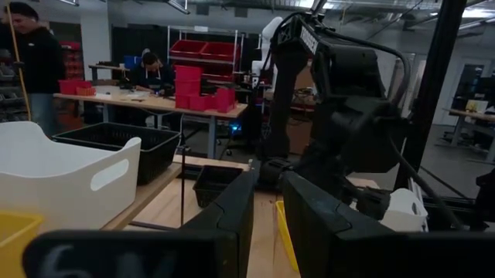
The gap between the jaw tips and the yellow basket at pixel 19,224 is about 212 millimeters.
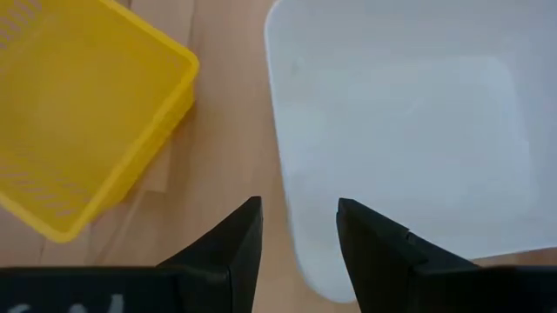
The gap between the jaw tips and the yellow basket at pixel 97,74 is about 182 millimeters.
